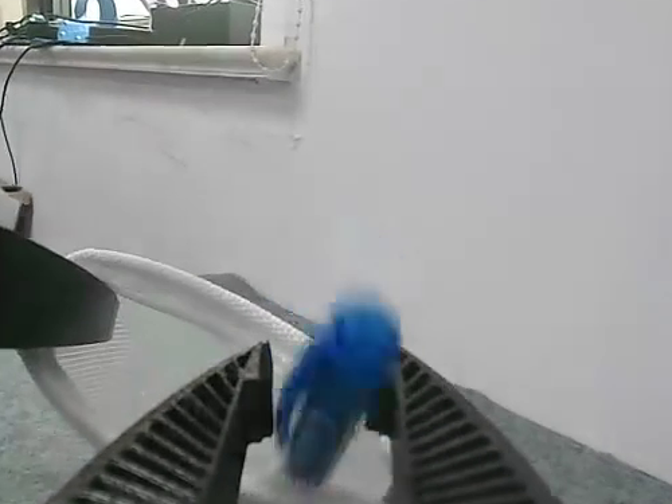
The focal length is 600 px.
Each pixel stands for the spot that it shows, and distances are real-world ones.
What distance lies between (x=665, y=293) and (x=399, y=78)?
0.896 feet

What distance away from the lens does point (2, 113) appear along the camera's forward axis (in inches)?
44.62

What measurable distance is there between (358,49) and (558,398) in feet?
1.12

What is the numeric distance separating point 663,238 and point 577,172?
74 millimetres

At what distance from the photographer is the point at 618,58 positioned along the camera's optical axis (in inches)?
16.15

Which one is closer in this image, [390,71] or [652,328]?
[652,328]

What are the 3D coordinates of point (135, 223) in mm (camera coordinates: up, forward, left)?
(40, 862, 287)

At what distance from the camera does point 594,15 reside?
0.42 metres

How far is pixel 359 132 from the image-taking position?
1.834 feet

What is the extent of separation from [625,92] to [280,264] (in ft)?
1.22

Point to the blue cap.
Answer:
[340,379]

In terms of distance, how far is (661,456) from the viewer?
379mm

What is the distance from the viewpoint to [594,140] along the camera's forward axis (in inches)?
16.59

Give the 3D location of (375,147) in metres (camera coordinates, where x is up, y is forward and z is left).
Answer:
(0.095, 0.547, -0.036)

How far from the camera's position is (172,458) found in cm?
9.2

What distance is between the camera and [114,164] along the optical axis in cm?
88.2

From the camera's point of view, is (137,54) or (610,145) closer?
(610,145)

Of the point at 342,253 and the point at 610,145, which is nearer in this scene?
the point at 610,145
